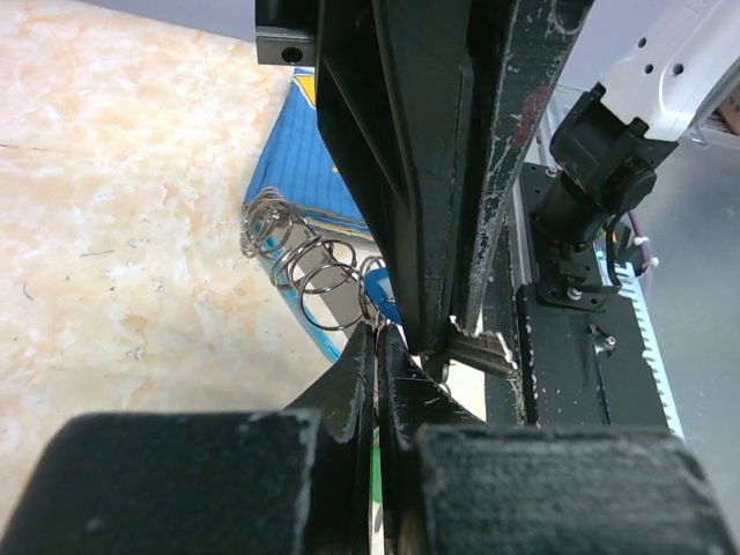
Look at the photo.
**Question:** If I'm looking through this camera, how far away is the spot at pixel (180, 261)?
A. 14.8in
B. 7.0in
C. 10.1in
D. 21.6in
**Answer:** A

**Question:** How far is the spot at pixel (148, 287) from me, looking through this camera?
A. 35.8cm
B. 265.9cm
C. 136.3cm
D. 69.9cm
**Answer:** A

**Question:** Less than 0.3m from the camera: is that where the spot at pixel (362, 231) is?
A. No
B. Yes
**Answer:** A

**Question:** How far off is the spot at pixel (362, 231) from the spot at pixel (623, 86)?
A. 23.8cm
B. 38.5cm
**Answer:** A

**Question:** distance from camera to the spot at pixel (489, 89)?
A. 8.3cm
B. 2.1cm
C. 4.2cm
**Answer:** A

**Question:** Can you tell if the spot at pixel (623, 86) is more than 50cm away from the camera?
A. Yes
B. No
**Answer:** B

